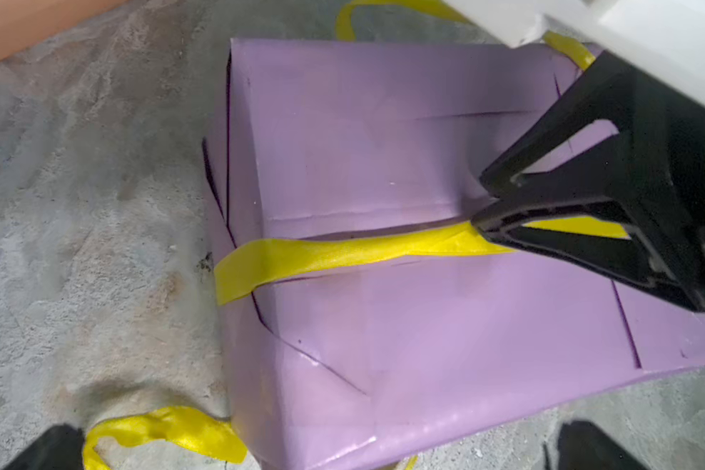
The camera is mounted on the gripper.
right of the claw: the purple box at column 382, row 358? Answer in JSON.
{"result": true}
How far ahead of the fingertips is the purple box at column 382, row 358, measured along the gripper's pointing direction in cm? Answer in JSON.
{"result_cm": 7.3}
